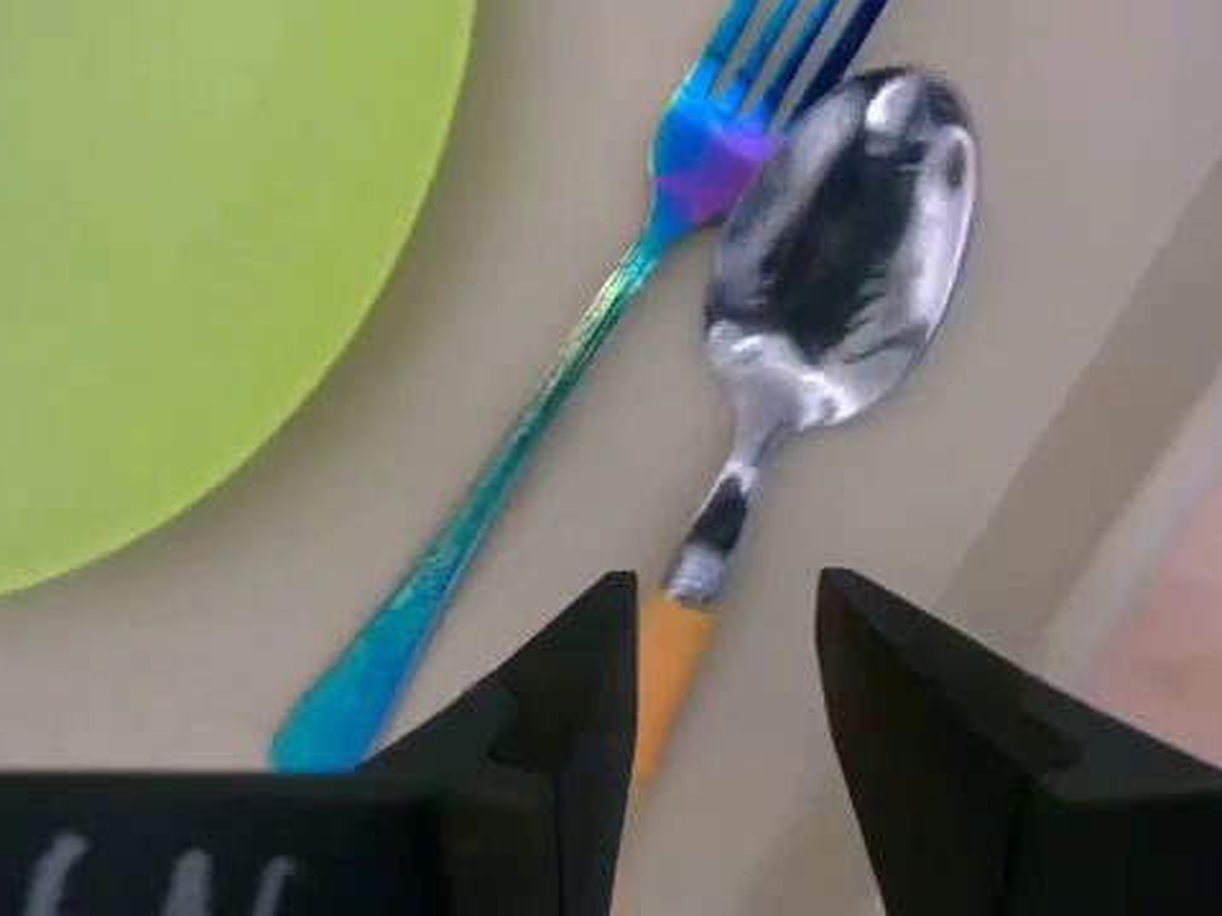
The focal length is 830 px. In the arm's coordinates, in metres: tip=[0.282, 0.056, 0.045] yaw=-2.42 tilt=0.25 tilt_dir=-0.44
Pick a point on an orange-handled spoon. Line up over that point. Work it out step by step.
Orange-handled spoon: at (830, 228)
Going straight down, the gripper lands at: (727, 522)
Gap right in the picture ≈ 0.017 m
Gap up in the picture ≈ 0.054 m
Picture right, in the arm's axes = (cos(yaw), sin(yaw)) = (cos(-2.42), sin(-2.42)) = (-0.751, -0.661)
Picture up, in the arm's axes = (-sin(yaw), cos(yaw)) = (0.661, -0.751)
Move = gap right × picture right + gap up × picture up = 0.017 × (-0.751, -0.661) + 0.054 × (0.661, -0.751) = (0.023, -0.052) m
New position = tip + move = (0.282, 0.056) + (0.023, -0.052) = (0.305, 0.004) m
Length of the move = √(0.023² + (-0.052)²) = 0.057 m
Already lined up (within 0.02 m)? 0.057 ≥ 0.02, so no
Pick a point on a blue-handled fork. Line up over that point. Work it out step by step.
Blue-handled fork: at (539, 404)
Going straight down, the gripper lands at: (727, 522)
Gap right in the picture ≈ -0.036 m
Gap up in the picture ≈ 0.022 m
Picture right, in the arm's axes = (cos(yaw), sin(yaw)) = (cos(-2.42), sin(-2.42)) = (-0.751, -0.661)
Picture up, in the arm's axes = (-sin(yaw), cos(yaw)) = (0.661, -0.751)
Move = gap right × picture right + gap up × picture up = -0.036 × (-0.751, -0.661) + 0.022 × (0.661, -0.751) = (0.042, 0.007) m
New position = tip + move = (0.282, 0.056) + (0.042, 0.007) = (0.324, 0.063) m
Length of the move = √(0.042² + 0.007²) = 0.043 m
Already lined up (within 0.02 m)? 0.043 ≥ 0.02, so no
